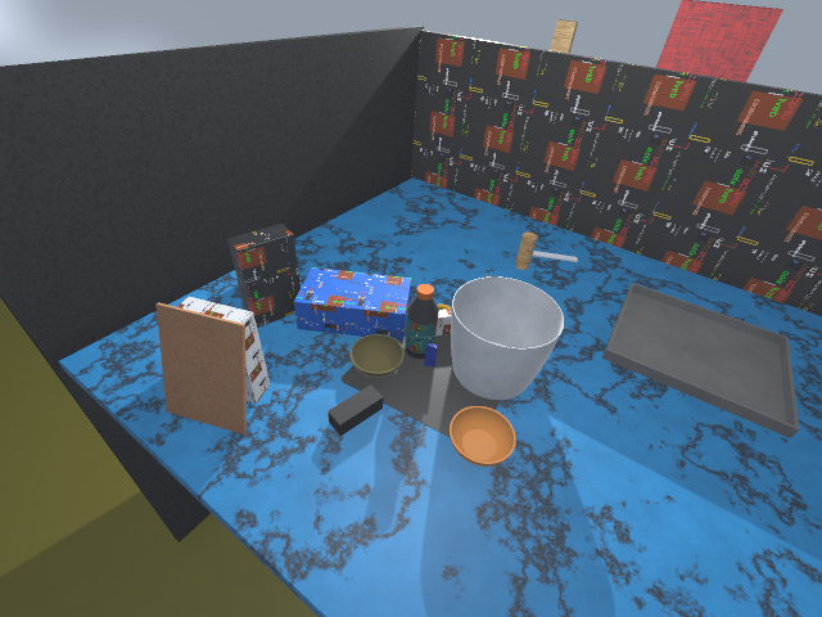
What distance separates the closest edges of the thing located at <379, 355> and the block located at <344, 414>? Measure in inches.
Roughly 0.9 inches
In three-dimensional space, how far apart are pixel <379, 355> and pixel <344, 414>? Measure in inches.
Roughly 6.5 inches
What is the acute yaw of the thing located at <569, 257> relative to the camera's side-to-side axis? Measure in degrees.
Roughly 10 deg
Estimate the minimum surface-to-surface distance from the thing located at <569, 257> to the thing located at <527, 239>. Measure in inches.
Roughly 1.6 inches
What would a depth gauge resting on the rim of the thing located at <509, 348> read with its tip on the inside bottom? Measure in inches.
Roughly 5.7 inches
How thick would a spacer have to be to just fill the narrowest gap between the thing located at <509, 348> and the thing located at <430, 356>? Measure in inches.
Roughly 0.9 inches
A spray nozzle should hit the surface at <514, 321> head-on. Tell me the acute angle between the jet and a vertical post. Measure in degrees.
Roughly 81 deg
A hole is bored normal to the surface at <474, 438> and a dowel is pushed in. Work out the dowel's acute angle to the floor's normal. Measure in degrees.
Roughly 0 deg
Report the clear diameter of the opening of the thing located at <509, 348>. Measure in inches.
Roughly 7.2 inches
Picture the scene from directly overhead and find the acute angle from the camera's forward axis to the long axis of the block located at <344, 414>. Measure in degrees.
Roughly 45 deg
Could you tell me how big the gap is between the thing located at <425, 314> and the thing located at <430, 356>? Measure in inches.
Roughly 0.4 inches
